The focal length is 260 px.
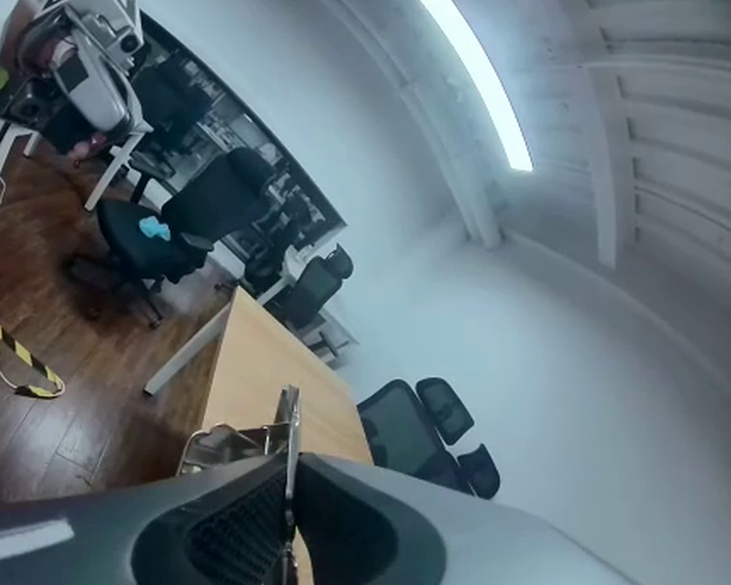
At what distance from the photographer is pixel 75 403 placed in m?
0.43

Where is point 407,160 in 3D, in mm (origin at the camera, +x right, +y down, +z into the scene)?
(370, -1088, 2118)

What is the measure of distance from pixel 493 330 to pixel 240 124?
240.8 centimetres

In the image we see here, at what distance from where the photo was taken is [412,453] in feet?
2.89

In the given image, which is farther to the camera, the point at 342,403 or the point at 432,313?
the point at 432,313

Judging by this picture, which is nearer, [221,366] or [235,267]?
[221,366]

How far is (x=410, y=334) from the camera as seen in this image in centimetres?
180.2

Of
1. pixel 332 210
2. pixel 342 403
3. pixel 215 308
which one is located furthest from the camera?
pixel 332 210

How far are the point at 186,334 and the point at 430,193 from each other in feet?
7.09

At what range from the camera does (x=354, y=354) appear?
6.366ft

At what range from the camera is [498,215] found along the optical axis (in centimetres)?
198.1

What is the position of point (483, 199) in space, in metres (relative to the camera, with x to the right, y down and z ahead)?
(0.851, -0.668, 1.836)

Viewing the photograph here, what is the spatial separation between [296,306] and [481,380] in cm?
111.3

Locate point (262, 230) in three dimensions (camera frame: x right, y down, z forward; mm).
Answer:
(-920, -599, 2241)

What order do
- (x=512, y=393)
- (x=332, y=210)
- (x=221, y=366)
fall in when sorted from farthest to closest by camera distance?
(x=332, y=210) > (x=512, y=393) > (x=221, y=366)

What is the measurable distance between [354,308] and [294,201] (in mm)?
1084

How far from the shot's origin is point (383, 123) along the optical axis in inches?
77.98

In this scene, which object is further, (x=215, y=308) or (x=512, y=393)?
(x=215, y=308)

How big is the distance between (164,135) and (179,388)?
250.0 centimetres

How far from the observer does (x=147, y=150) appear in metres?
1.85

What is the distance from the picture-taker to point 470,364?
1421 mm

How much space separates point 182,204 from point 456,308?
1708 mm

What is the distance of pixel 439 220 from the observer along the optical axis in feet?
7.63
